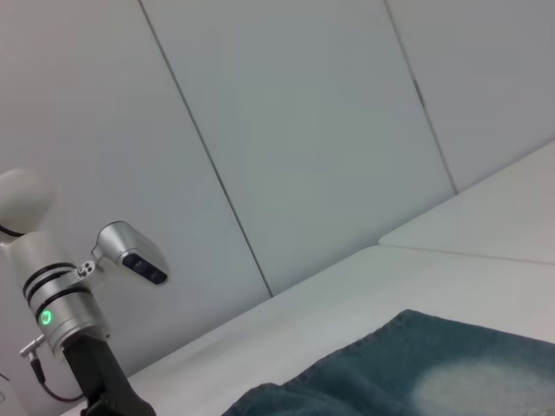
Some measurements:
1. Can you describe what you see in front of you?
A piece of dark teal fabric with a paler faded patch lies on a white surface, with pale panelled walls behind it. On the left is a silver and white robot arm with a black gripper, a camera-like device mounted on it and a glowing green light. The whole view is tilted.
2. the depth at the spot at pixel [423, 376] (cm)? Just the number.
55.3
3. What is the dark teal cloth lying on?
A white table surface
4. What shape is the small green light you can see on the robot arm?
A small ring
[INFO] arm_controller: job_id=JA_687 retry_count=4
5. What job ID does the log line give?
JA_687
